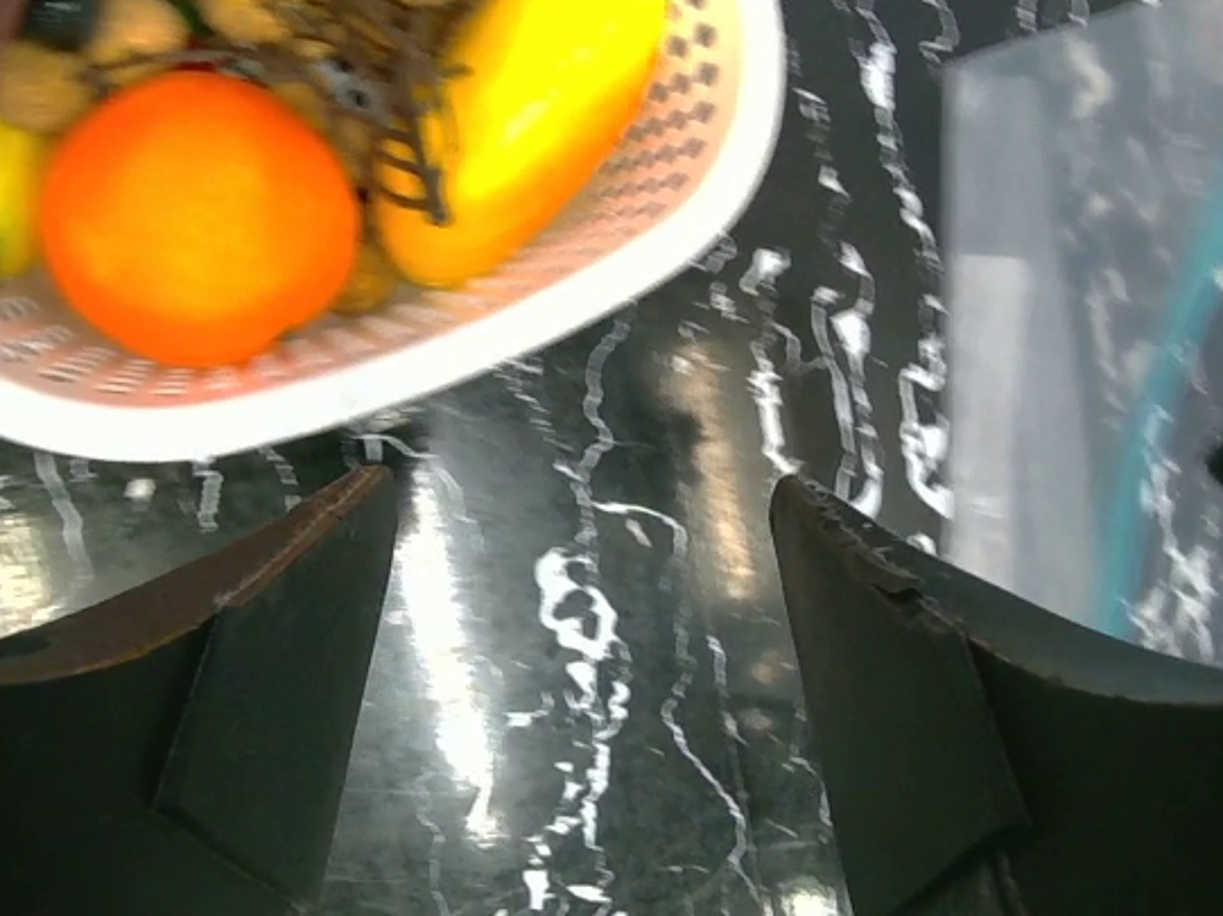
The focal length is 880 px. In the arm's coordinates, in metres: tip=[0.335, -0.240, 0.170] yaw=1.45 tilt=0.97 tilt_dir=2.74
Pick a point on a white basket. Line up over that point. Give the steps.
White basket: at (16, 367)
Spot straight below the gripper: (409, 459)
Error right in the picture ≈ -0.100 m
Error up in the picture ≈ 0.023 m
Picture right, in the arm's axes = (cos(yaw), sin(yaw)) = (cos(1.45), sin(1.45)) = (0.121, 0.993)
Picture up, in the arm's axes = (-sin(yaw), cos(yaw)) = (-0.993, 0.121)
Move = error right × picture right + error up × picture up = -0.100 × (0.121, 0.993) + 0.023 × (-0.993, 0.121) = (-0.035, -0.097) m
Goal = tip + move = (0.335, -0.240) + (-0.035, -0.097) = (0.300, -0.337) m
Length of the move = √((-0.035)² + (-0.097)²) = 0.103 m
Lined up already (within 0.02 m)? 0.103 ≥ 0.02, so no
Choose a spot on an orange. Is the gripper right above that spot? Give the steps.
Orange: at (197, 209)
Spot straight below the gripper: (409, 459)
Error right in the picture ≈ -0.065 m
Error up in the picture ≈ 0.062 m
Picture right, in the arm's axes = (cos(yaw), sin(yaw)) = (cos(1.45), sin(1.45)) = (0.121, 0.993)
Picture up, in the arm's axes = (-sin(yaw), cos(yaw)) = (-0.993, 0.121)
Move = error right × picture right + error up × picture up = -0.065 × (0.121, 0.993) + 0.062 × (-0.993, 0.121) = (-0.069, -0.057) m
Goal = tip + move = (0.335, -0.240) + (-0.069, -0.057) = (0.266, -0.297) m
Length of the move = √((-0.069)² + (-0.057)²) = 0.089 m
Lined up (within 0.02 m)? 0.089 ≥ 0.02, so no
